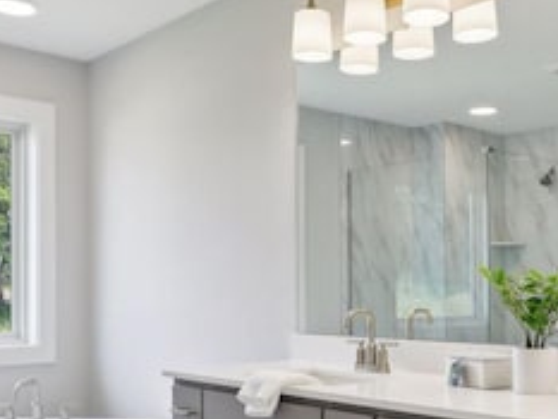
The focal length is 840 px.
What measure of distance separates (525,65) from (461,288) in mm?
666

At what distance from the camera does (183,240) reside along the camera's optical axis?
12.2ft

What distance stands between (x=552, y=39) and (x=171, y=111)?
1.96 metres

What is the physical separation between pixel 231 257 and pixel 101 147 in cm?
129

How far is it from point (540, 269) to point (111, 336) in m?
2.54

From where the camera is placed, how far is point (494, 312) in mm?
2409

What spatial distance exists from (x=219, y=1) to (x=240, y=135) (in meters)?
0.59

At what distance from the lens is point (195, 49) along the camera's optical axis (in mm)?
3732

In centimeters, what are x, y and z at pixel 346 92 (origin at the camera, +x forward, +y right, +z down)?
(297, 24, -40)

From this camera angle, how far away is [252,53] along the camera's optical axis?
3.39 metres

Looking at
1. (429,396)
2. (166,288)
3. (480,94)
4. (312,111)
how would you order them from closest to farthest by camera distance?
(429,396) → (480,94) → (312,111) → (166,288)

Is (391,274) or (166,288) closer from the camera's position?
(391,274)

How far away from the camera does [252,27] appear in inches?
134

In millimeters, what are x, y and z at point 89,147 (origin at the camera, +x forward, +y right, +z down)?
(4516, -959, -303)

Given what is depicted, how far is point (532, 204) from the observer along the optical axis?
231cm

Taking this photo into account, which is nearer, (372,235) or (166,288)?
(372,235)

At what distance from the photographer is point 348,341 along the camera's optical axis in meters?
2.88

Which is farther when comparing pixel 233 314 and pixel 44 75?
pixel 44 75

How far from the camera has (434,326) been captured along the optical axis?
103 inches

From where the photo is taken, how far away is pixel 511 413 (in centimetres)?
165

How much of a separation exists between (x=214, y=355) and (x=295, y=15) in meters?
1.41

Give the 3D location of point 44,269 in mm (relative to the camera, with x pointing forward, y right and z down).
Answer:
(4336, -1162, 313)

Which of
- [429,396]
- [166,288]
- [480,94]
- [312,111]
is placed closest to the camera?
[429,396]
